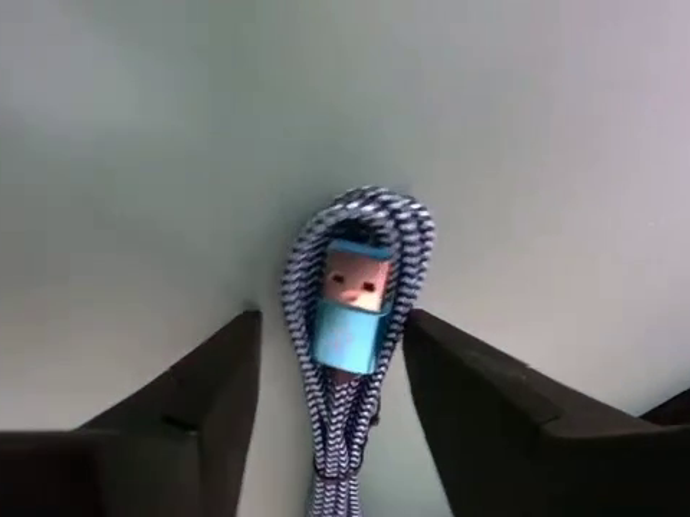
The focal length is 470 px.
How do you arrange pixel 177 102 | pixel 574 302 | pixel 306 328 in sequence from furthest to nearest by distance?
1. pixel 574 302
2. pixel 306 328
3. pixel 177 102

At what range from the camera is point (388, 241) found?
0.316 feet

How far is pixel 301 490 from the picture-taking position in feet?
0.451

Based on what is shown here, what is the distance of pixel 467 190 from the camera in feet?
0.331

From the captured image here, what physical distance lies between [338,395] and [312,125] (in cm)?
6.3

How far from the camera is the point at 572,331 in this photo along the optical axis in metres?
0.130

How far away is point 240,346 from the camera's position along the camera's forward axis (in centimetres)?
8.4

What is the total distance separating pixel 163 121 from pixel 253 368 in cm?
5.0

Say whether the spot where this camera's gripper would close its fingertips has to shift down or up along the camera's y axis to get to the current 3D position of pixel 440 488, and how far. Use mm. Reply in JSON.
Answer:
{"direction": "down", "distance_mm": 55}

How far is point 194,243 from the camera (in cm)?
9.1

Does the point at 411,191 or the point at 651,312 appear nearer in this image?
the point at 411,191

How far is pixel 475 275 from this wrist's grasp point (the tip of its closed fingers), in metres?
0.034

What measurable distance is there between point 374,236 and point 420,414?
37 mm

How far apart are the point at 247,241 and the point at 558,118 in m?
0.067

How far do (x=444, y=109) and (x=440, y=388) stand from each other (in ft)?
0.170

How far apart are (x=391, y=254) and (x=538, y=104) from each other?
4.1cm

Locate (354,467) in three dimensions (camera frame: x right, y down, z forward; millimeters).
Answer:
(2, 56, 125)

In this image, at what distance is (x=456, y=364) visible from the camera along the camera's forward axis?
0.079 metres

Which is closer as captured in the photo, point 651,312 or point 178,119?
point 178,119

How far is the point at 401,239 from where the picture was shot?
0.319 feet

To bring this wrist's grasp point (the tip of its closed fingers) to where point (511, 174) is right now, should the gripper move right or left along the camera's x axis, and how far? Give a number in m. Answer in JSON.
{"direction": "right", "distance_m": 0.035}

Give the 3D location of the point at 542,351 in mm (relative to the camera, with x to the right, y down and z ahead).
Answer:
(53, 25, 131)

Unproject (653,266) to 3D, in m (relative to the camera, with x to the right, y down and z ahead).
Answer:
(0.077, 0.002, 0.126)

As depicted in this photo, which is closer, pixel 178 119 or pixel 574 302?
pixel 178 119

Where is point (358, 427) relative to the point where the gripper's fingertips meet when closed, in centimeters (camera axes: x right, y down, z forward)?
(0.4, 2.4, 0.7)

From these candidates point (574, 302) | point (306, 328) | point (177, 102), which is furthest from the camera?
point (574, 302)

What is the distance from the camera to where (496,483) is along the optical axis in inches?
2.73
